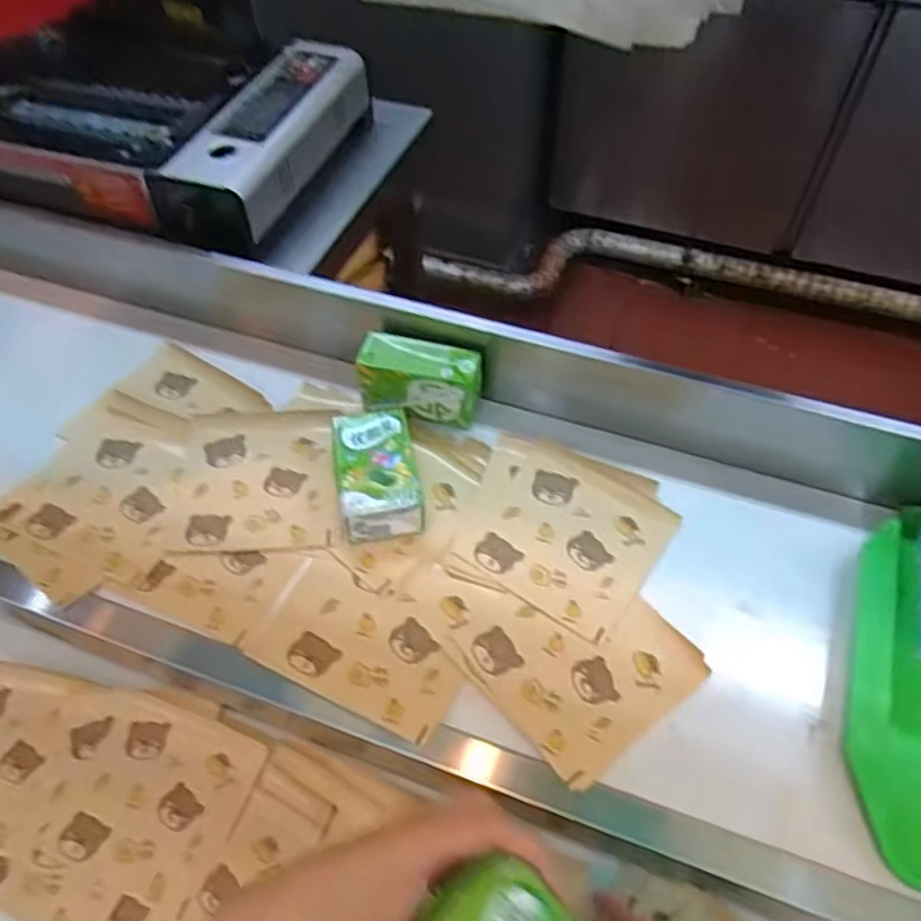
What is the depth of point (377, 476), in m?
0.614
